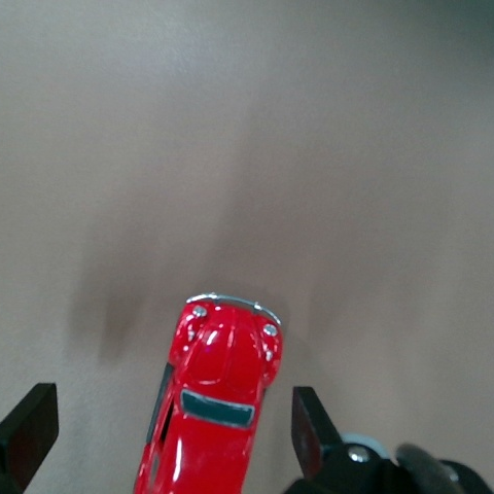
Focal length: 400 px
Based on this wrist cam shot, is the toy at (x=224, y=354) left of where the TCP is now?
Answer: no
